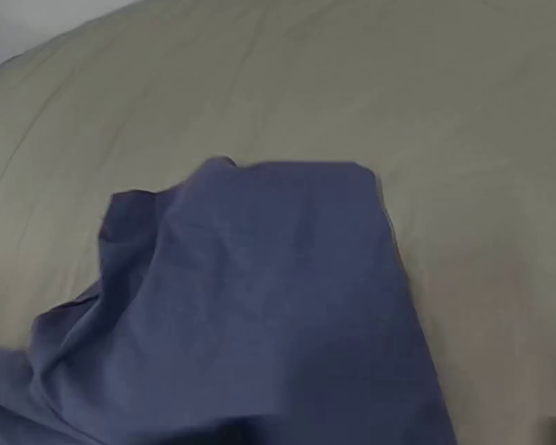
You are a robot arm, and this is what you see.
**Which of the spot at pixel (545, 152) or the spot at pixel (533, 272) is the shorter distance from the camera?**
spot at pixel (533, 272)

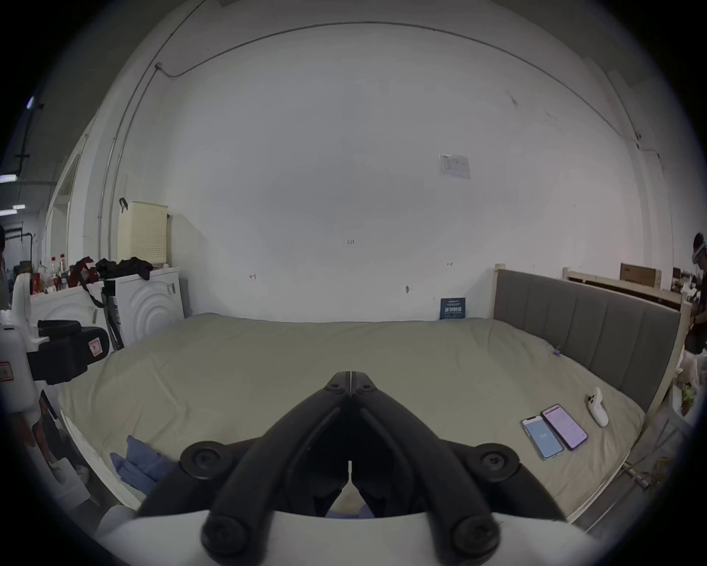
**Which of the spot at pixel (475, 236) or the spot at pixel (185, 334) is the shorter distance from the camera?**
spot at pixel (185, 334)

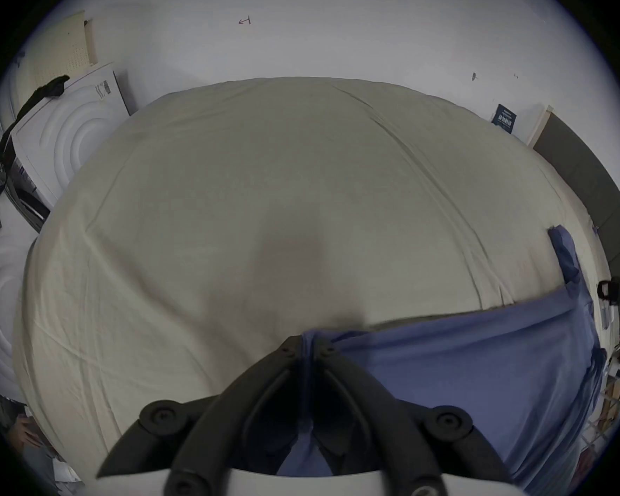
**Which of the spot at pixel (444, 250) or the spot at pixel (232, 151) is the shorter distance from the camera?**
spot at pixel (444, 250)

